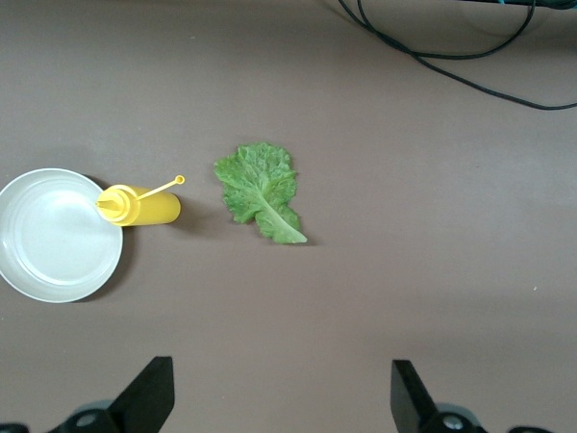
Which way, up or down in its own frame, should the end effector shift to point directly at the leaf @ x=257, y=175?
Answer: up
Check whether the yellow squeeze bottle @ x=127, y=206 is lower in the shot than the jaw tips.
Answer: no
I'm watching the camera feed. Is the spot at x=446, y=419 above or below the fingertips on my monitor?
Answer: below
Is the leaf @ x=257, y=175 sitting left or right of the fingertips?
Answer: left
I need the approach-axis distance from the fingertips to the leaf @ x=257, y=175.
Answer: ~395 mm
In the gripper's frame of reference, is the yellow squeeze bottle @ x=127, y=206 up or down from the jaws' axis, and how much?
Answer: up 59 mm
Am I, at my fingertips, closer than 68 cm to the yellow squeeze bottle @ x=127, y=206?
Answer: yes
